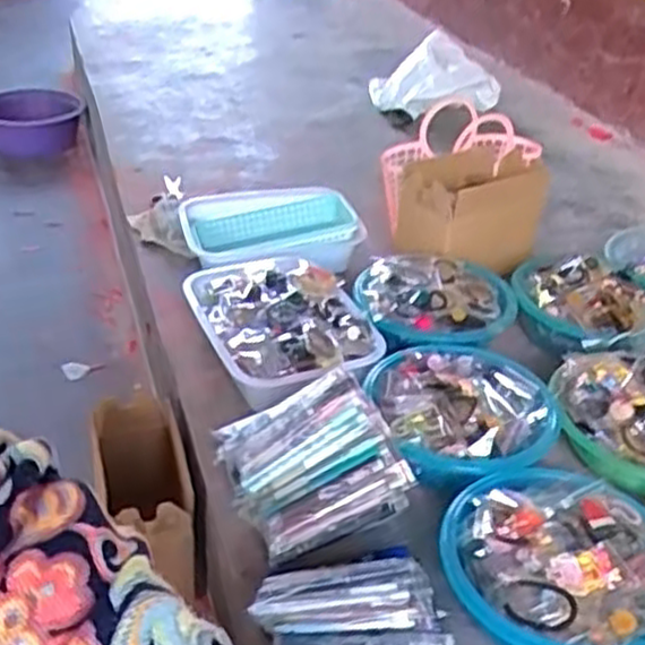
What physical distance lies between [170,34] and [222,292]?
4.282 feet

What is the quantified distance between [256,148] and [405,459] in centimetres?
102.1

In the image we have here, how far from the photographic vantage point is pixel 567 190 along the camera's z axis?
5.498ft

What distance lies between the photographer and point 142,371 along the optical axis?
1.44 metres

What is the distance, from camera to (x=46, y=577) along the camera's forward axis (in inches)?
9.34

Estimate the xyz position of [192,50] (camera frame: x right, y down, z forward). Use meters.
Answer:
(-0.346, -0.727, 2.175)

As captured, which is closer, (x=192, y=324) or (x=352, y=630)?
(x=352, y=630)

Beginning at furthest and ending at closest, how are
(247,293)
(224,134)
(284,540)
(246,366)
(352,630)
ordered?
(224,134), (247,293), (246,366), (284,540), (352,630)

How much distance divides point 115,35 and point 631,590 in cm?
208.2

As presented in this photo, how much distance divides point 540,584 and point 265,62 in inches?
71.19

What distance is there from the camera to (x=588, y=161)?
1.78 metres

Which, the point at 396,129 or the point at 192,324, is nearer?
the point at 192,324

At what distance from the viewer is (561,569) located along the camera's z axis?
75.6 centimetres

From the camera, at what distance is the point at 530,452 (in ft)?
2.94

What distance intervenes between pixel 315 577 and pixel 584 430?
0.40 metres

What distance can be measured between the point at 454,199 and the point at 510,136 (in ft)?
0.78

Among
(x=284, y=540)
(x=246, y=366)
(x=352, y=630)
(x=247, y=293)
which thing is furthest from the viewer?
(x=247, y=293)

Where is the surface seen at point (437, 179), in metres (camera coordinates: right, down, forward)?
(0.176, -0.220, 1.269)

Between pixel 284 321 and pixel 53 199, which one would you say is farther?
pixel 53 199

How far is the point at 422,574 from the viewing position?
787mm

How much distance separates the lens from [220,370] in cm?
107.6

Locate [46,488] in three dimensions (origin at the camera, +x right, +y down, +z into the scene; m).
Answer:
(-0.091, 0.054, 0.265)

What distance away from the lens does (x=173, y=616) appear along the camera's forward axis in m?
0.25
